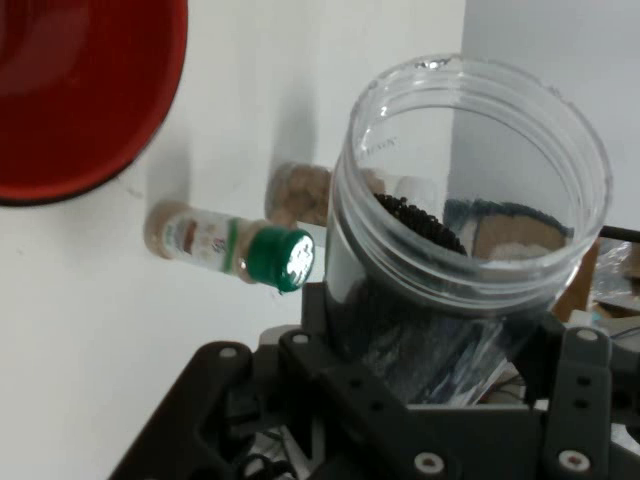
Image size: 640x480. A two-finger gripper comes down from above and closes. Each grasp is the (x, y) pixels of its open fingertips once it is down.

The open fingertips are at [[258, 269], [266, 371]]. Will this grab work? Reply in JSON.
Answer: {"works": false, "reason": "finger_hits_object"}

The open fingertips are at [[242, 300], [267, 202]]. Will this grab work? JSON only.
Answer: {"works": true}

